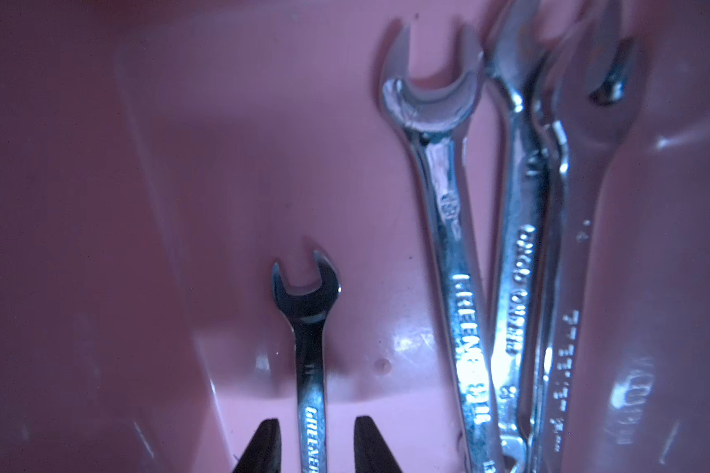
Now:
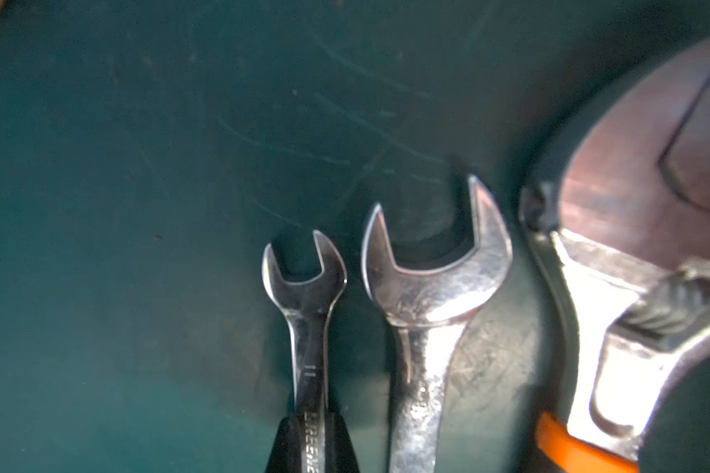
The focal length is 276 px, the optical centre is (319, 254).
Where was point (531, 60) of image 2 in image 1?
out of view
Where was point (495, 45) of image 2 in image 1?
out of view
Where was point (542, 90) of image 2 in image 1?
out of view
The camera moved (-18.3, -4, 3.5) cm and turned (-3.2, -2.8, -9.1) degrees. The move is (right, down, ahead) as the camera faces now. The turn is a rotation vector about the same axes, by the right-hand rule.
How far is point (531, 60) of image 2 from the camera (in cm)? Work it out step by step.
Match in image 1: out of view, so can't triangulate
Depth ≈ 5.4 cm
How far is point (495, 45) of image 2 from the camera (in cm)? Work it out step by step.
Match in image 1: out of view, so can't triangulate
Depth ≈ 5.4 cm
